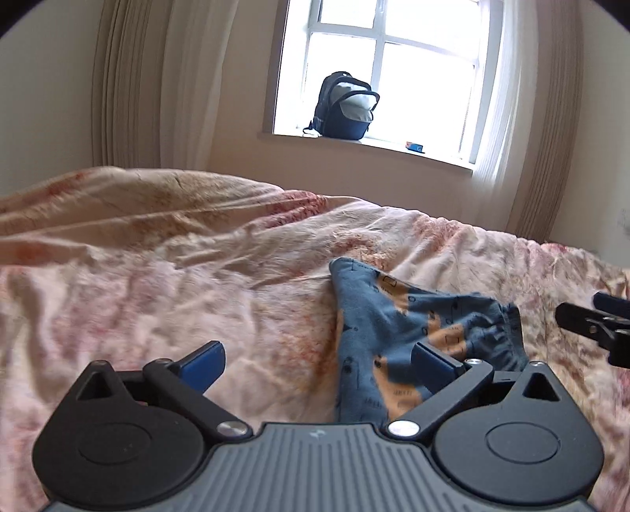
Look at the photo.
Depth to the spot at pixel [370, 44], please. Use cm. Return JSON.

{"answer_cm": 180.0}

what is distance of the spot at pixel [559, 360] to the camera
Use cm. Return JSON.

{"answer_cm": 28.5}

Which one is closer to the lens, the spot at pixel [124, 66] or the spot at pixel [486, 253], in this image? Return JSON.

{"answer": "spot at pixel [486, 253]"}

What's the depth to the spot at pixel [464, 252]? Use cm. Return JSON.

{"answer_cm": 47.3}

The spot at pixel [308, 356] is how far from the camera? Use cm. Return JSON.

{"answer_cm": 26.4}

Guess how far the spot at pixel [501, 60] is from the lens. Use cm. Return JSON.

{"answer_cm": 111.3}

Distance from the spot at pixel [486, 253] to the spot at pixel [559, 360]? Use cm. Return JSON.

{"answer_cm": 25.2}

